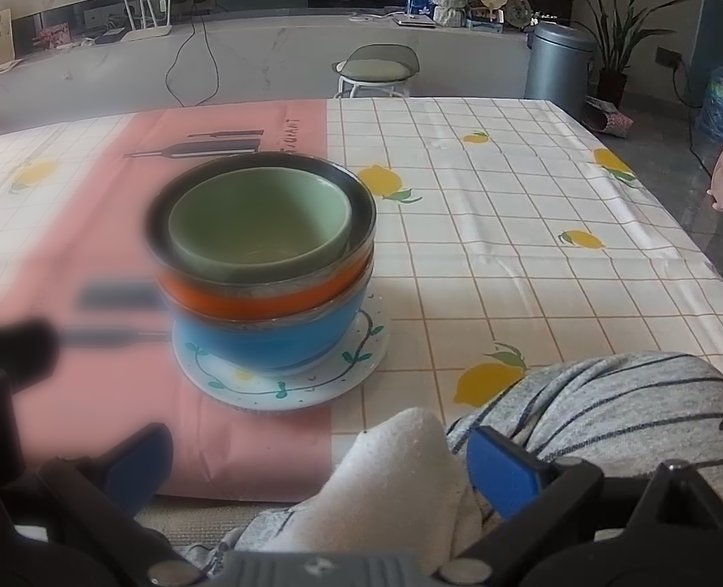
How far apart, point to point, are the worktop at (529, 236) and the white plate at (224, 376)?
31 centimetres.
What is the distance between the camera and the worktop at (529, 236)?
46 centimetres.
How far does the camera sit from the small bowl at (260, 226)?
29 centimetres.
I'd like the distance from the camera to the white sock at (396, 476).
16 centimetres.
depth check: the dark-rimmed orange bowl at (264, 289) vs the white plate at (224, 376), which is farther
The white plate.
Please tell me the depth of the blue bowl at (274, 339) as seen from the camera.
24 centimetres.
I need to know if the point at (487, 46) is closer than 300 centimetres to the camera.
Yes.
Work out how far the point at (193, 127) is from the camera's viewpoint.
62 centimetres.
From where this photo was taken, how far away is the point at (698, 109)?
206 centimetres.
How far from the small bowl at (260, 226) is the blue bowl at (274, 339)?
8 centimetres.
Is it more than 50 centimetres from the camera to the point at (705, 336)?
No.
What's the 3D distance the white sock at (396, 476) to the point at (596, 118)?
198 centimetres.
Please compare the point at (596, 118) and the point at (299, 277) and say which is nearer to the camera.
The point at (299, 277).
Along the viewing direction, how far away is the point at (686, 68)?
195 centimetres.
